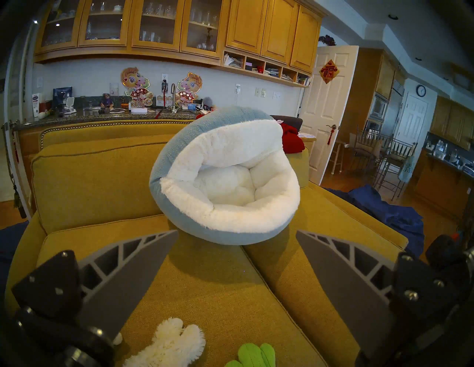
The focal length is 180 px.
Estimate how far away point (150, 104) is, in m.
1.775
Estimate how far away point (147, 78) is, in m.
1.667
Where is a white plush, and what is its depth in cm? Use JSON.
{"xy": [232, 180], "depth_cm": 63.8}
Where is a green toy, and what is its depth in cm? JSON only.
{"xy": [252, 356], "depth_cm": 25.1}
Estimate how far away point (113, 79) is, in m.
1.515
